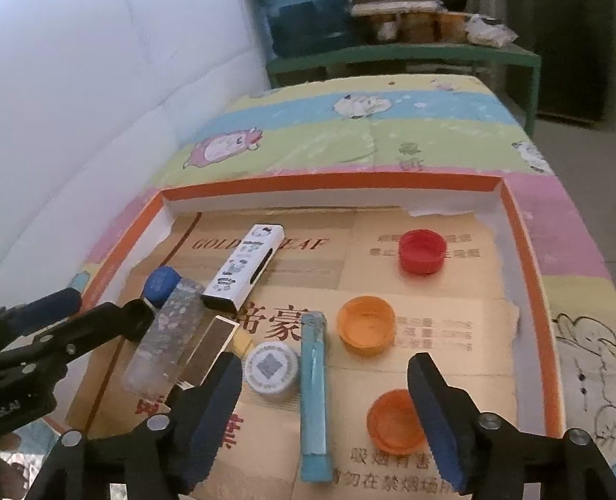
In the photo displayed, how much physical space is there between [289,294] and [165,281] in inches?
3.51

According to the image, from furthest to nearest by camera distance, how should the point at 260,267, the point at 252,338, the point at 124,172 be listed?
1. the point at 124,172
2. the point at 260,267
3. the point at 252,338

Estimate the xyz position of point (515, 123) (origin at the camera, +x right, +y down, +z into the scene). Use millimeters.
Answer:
(262, -170, 327)

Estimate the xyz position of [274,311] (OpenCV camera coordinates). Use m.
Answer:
(-0.020, 0.036, 0.186)

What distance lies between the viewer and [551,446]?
0.05 m

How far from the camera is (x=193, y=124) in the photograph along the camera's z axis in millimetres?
534

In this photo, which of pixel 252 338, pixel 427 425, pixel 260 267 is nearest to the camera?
pixel 427 425

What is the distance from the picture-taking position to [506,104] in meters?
1.57

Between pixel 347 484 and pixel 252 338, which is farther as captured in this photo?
pixel 252 338

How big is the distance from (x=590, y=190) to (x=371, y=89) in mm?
1155

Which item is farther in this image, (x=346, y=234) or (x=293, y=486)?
(x=346, y=234)

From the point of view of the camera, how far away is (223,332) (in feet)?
0.53

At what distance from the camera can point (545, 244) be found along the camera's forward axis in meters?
0.18

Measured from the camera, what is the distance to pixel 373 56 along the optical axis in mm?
762

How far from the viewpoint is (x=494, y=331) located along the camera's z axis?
14.6 centimetres

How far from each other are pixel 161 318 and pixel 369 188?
0.17m

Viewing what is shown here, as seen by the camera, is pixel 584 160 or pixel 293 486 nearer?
pixel 293 486

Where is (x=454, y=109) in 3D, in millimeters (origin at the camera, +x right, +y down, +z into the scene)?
(193, -195, 372)

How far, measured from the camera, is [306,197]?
0.25m

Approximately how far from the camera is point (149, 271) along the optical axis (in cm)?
24.4

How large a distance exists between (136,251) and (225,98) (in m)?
0.51

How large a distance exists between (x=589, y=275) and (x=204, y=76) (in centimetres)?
67.2

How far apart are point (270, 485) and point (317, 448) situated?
37 millimetres
